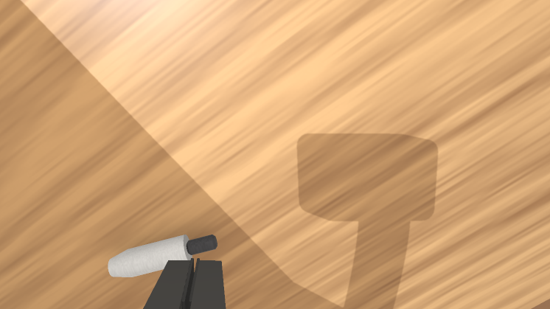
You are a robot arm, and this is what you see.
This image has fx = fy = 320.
The alignment correction needed for the point at [216, 70] in the gripper's frame is 1 centimetre right and 6 centimetres up.
The alignment correction needed for the point at [315, 57] in the gripper's frame is 4 centimetres right and 6 centimetres up.
I need to move sideways to line up with the point at [363, 237], and the move is 6 centimetres right.
The approach-axis offset between the TCP and the plug @ [158, 255] is 2 centimetres.
Relative to the gripper, the plug @ [158, 255] is on the left.
